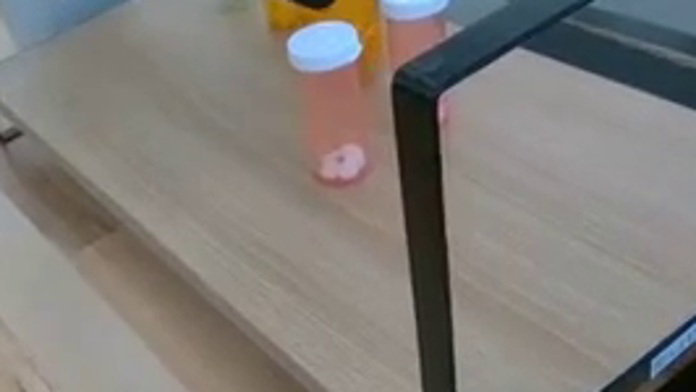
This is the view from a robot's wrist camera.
(1) What's the depth of point (x=100, y=231) in this frame, in m? Digits only.
Solution: 0.435
(2) How far back from the lens is point (x=270, y=212), in m? Digits only.
Solution: 0.352
(3) 1 m — is point (x=192, y=43) closer than that to the camera?
Solution: Yes.
(4) Say the depth of point (x=485, y=244). (Unit: m) Digits only.
Solution: 0.321
(5) So how far away from us is point (x=686, y=27) in this picture, in m? Digits only.
Solution: 2.177
